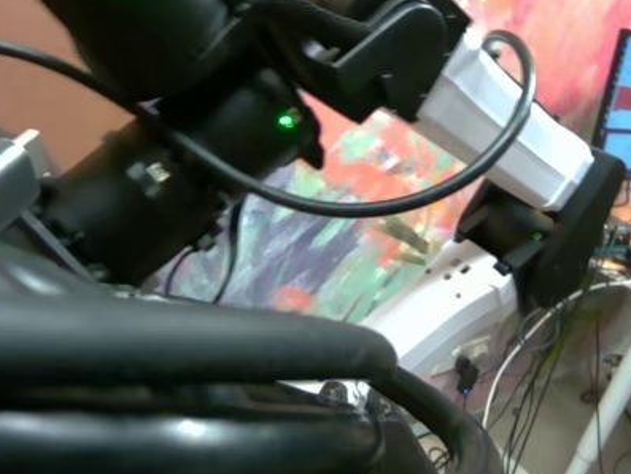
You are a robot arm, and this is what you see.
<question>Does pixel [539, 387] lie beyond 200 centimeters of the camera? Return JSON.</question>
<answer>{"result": false}</answer>
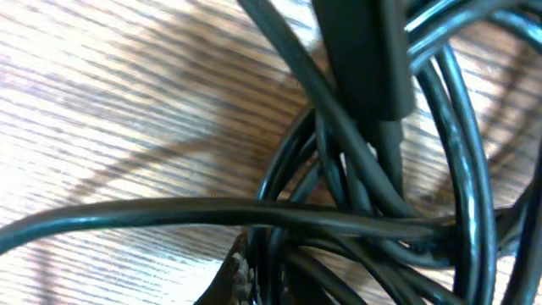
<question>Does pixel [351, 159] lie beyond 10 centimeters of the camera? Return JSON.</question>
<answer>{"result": false}</answer>
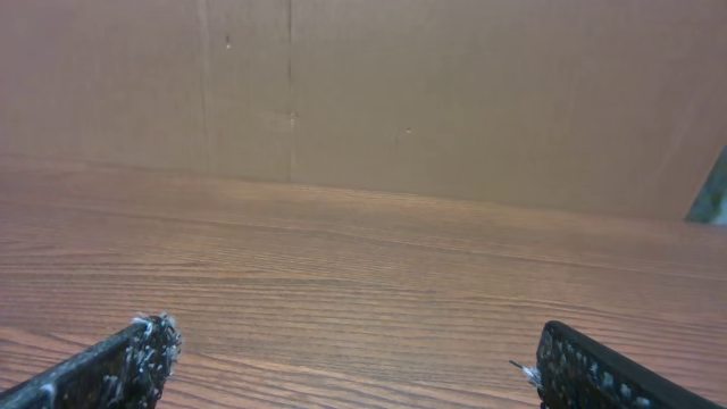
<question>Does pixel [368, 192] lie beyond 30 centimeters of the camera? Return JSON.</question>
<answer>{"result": true}</answer>
